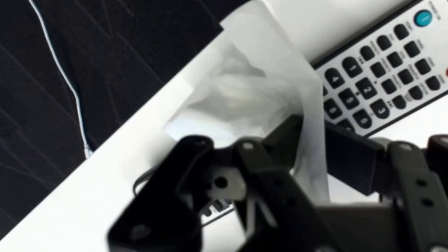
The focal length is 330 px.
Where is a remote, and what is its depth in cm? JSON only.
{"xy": [405, 62], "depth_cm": 16.3}
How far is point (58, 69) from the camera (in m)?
1.08
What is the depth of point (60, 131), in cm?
117.1
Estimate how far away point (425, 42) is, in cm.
15.8
